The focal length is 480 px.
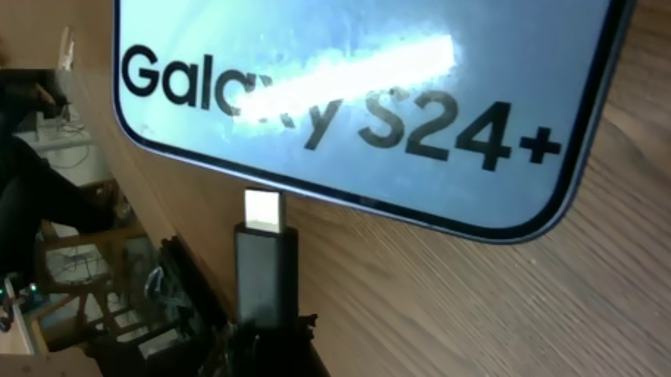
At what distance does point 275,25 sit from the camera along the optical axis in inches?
2.68

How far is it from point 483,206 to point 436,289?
0.854 feet

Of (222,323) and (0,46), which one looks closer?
(222,323)

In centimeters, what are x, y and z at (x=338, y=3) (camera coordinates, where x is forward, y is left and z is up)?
(6.4, 0.0, 2.5)

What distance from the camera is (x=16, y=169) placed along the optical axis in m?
1.542

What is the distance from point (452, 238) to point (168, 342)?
307 millimetres

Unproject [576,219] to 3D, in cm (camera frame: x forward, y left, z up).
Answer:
(24.9, -11.7, -1.5)

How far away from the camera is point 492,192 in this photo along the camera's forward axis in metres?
0.063

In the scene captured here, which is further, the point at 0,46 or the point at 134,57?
the point at 0,46

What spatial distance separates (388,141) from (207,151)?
31 mm

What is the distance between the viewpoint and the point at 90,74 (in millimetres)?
685

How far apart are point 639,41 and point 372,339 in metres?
0.247

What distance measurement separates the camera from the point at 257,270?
8.8 centimetres

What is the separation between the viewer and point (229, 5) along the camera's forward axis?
70 millimetres

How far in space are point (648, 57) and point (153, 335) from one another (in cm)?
43.5

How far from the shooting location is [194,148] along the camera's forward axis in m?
0.079

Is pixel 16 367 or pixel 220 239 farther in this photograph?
pixel 220 239

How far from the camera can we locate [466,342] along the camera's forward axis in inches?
11.96

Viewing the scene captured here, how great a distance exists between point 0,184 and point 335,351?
5.464 feet

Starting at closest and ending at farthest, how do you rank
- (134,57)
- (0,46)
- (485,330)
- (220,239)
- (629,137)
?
1. (134,57)
2. (629,137)
3. (485,330)
4. (220,239)
5. (0,46)

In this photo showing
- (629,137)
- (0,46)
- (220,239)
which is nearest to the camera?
(629,137)

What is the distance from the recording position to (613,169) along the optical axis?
0.235 m

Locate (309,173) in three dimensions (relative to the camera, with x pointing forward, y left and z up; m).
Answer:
(0.072, 0.004, 0.002)
